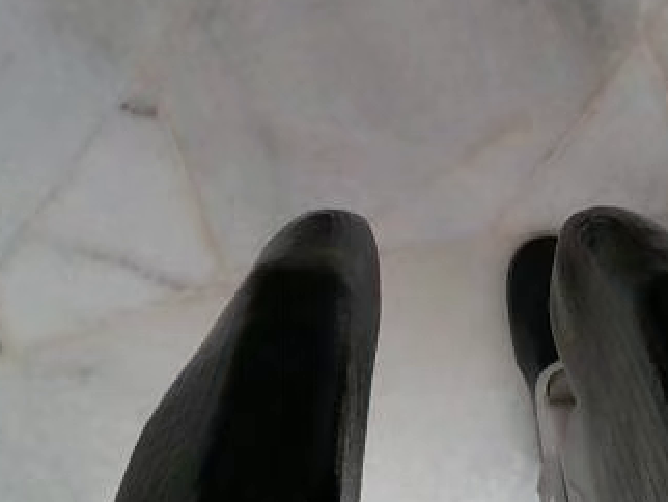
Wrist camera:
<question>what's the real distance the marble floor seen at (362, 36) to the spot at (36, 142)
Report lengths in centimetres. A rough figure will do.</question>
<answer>It's about 30 centimetres.</answer>
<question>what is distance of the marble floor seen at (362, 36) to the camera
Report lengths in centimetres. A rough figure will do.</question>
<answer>I'd estimate 69 centimetres.</answer>
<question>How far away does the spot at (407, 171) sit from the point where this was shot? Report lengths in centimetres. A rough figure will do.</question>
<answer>Close to 68 centimetres.</answer>
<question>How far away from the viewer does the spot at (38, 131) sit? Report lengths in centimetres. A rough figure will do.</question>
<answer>Its depth is about 75 centimetres.</answer>
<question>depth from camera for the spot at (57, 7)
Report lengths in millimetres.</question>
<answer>Depth: 743 millimetres.</answer>
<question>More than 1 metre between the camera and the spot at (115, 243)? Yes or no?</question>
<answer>no</answer>
